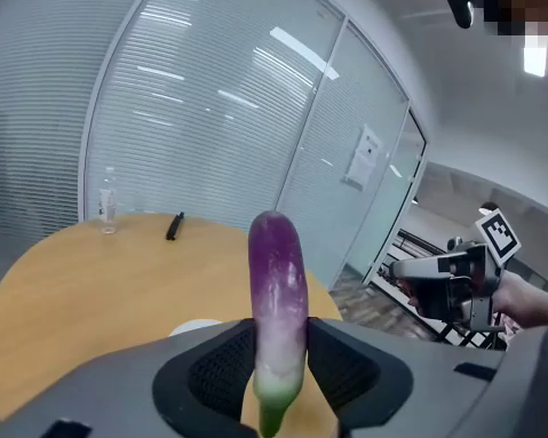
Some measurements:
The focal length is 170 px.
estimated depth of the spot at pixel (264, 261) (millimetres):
119
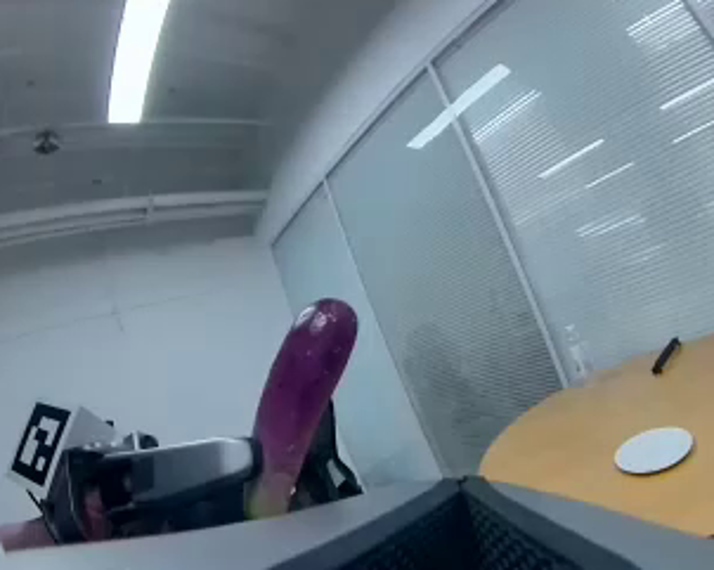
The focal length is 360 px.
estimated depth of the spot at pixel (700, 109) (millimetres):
762
